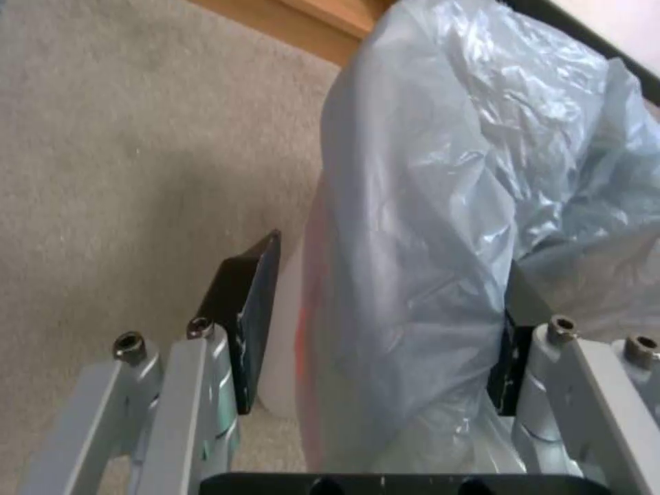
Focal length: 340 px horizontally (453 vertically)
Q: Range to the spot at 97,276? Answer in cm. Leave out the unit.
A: 30.8
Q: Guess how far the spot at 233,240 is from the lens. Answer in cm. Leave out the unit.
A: 37.0
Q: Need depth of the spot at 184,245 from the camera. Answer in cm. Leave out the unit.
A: 34.8
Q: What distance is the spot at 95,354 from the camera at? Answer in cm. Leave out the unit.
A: 29.1
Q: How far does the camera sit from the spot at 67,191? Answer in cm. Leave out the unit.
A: 31.8
